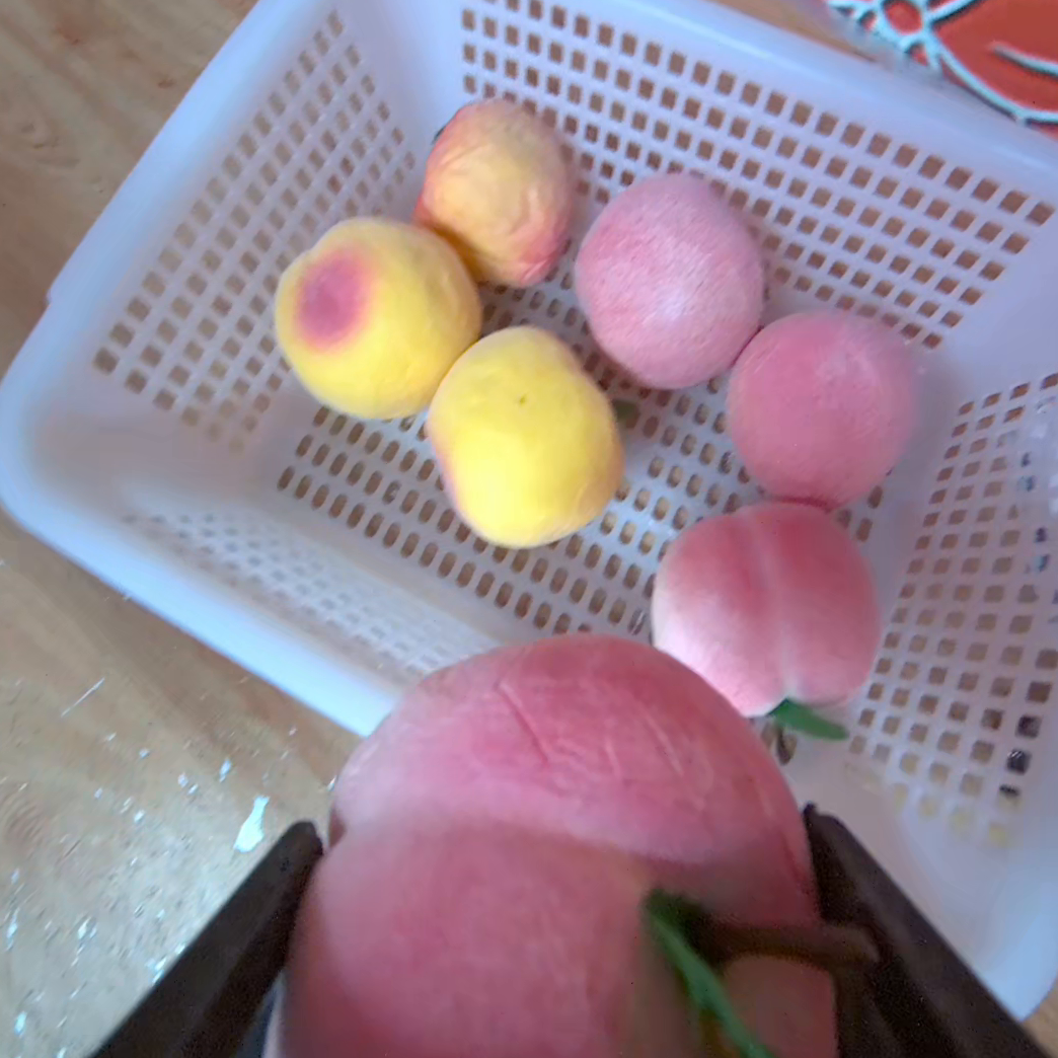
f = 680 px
<question>If a curtain were drawn across the photo starting from the left edge, would the redder pink peach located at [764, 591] be hidden before the centre is?</question>
<answer>no</answer>
<question>Suppose the image is cut in two down the middle and only the left piece is saved. Is the redder pink peach in the saved piece?</question>
<answer>no</answer>
